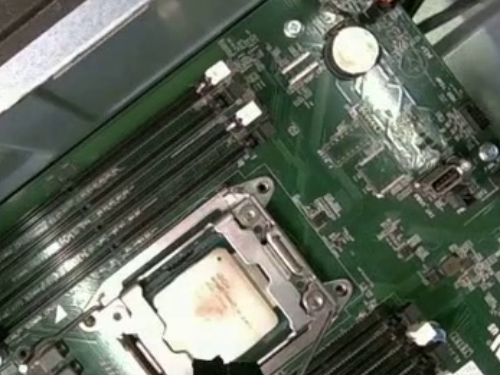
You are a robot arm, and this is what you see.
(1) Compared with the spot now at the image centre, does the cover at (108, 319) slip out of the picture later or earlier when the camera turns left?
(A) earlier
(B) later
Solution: B
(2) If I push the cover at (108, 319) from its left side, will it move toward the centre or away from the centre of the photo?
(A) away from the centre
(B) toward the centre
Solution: B
